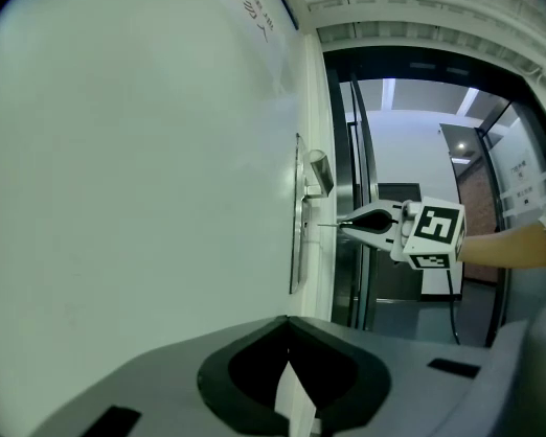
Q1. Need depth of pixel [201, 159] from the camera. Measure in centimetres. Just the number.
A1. 12.1

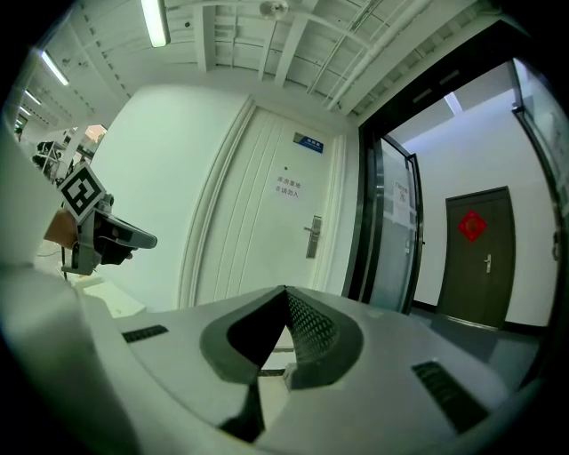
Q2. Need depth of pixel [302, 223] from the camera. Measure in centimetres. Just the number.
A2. 103.1

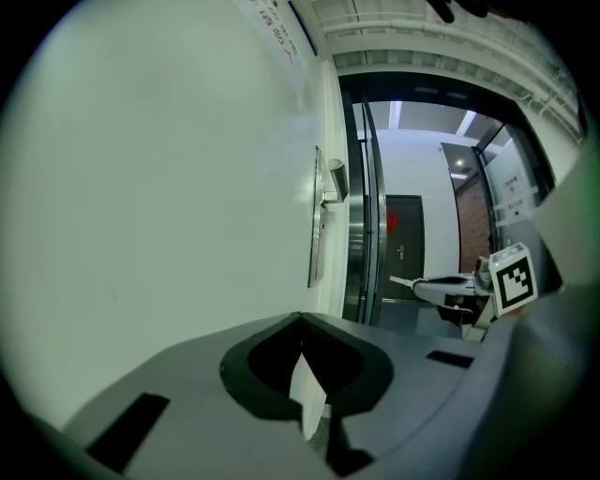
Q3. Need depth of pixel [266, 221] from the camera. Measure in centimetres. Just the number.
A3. 15.6

